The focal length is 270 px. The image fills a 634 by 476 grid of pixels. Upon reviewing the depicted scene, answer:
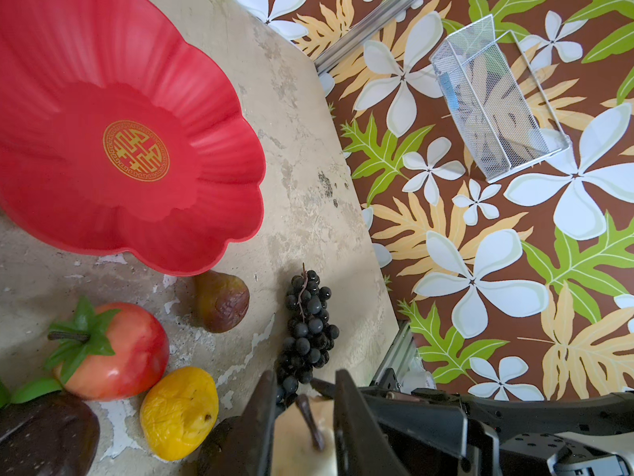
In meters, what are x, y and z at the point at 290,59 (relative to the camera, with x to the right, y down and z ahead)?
(-0.062, -0.378, 0.598)

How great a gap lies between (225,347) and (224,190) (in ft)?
0.54

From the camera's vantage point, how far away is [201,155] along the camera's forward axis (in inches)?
12.37

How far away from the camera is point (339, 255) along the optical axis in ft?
1.78

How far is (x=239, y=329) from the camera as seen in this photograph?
0.987ft

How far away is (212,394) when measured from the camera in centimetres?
20.9

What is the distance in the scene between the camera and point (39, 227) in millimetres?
149

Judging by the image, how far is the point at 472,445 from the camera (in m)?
0.15

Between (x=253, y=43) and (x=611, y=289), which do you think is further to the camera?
(x=611, y=289)

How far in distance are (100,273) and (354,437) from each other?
0.762ft

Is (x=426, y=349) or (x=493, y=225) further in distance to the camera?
(x=426, y=349)

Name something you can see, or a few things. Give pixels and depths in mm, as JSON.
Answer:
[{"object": "red apple", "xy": [111, 350], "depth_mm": 156}]

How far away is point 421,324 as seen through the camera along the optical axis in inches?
29.08

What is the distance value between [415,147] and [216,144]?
1.762 feet

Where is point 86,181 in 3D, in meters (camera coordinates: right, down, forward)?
(-0.192, -0.044, 0.212)

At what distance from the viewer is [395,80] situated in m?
0.70

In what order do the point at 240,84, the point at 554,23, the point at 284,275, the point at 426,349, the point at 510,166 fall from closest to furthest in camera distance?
1. the point at 284,275
2. the point at 240,84
3. the point at 510,166
4. the point at 554,23
5. the point at 426,349

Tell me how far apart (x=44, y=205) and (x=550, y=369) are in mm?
858
